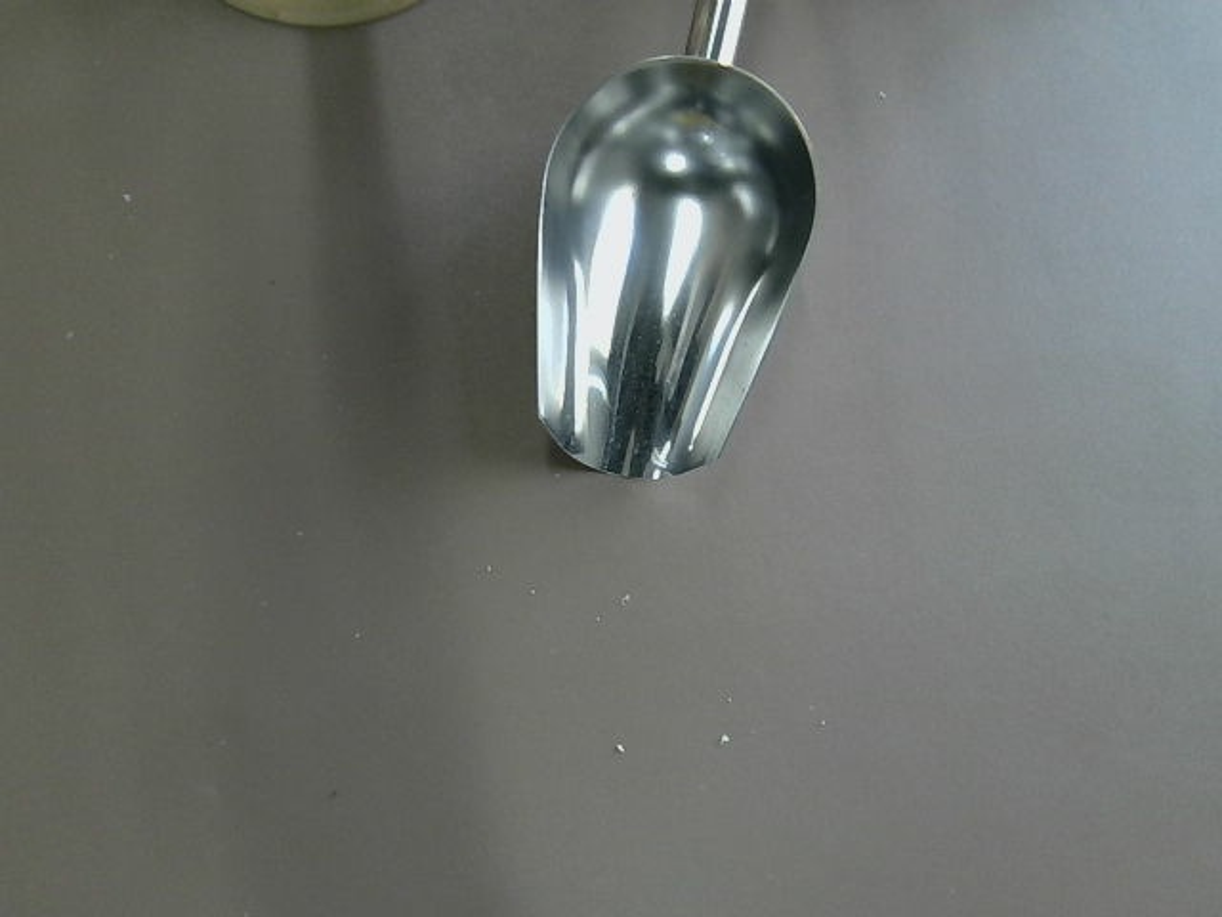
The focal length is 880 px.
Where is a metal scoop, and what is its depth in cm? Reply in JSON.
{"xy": [676, 214], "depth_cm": 32.7}
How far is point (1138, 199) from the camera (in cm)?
36.3
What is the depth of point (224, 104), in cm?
34.6
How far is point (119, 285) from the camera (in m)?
0.337
